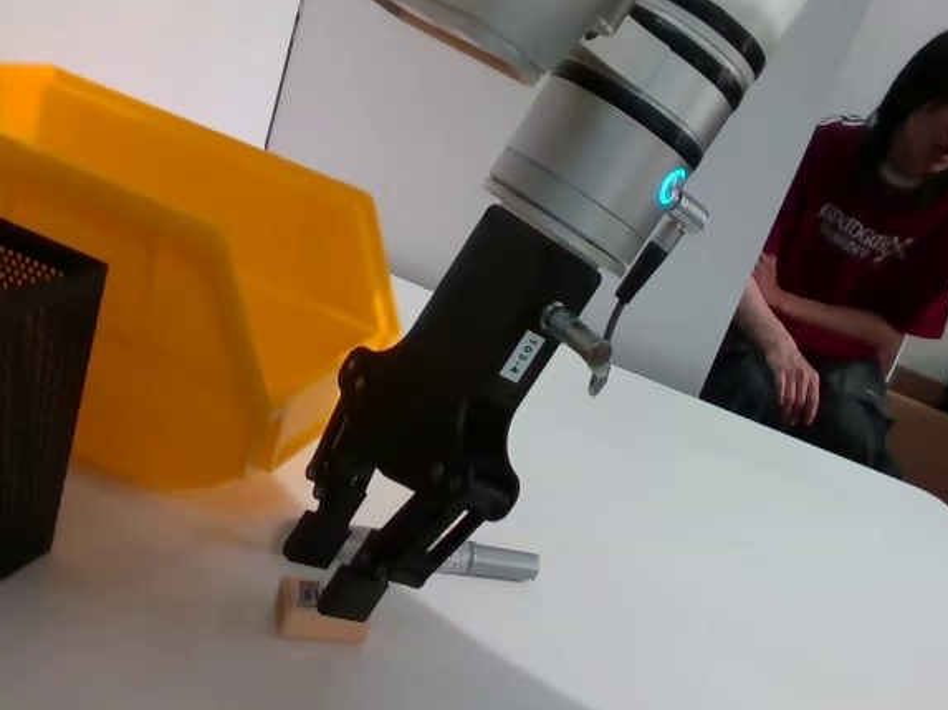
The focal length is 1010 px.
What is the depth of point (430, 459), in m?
0.335
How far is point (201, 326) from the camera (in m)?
0.376
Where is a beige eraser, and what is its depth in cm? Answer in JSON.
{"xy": [323, 611], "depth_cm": 35.7}
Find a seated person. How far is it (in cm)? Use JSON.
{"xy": [877, 254], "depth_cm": 180.8}
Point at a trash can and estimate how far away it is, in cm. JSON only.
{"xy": [37, 411], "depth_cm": 31.5}
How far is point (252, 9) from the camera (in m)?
0.735
